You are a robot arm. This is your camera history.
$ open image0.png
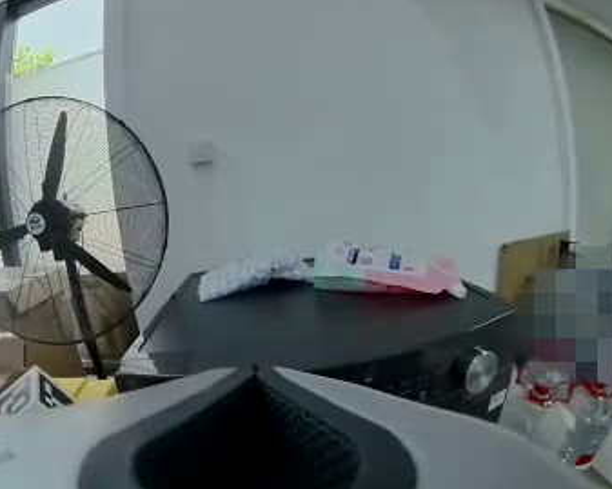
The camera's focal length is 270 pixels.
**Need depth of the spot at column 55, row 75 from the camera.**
That's 0.967 m.

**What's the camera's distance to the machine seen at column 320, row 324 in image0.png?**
Its depth is about 0.402 m.

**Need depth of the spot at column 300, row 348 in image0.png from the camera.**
Maybe 0.347 m.

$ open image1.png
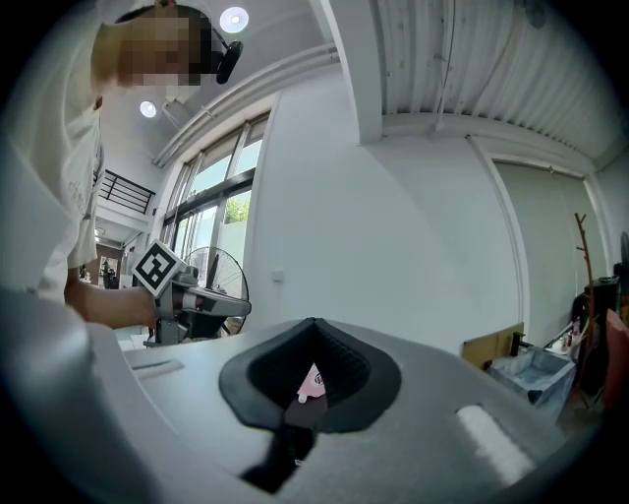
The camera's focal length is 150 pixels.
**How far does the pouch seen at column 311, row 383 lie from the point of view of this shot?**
Somewhere near 0.338 m.

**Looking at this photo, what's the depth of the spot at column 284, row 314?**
Roughly 1.059 m from the viewpoint.

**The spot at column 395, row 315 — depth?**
Approximately 0.818 m.

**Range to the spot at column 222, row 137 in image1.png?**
2.699 m from the camera.

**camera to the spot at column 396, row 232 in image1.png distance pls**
0.923 m, roughly.

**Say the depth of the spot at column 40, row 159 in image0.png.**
Its depth is about 0.590 m.

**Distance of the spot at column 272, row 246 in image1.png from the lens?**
Roughly 1.212 m.

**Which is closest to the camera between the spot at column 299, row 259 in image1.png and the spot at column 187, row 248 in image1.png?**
The spot at column 299, row 259 in image1.png, I think.

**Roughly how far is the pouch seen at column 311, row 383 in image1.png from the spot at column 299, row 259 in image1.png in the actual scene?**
Looks like 0.835 m.

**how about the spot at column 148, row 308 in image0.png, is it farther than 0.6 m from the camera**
Yes.

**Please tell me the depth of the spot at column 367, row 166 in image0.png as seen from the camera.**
About 1.058 m.

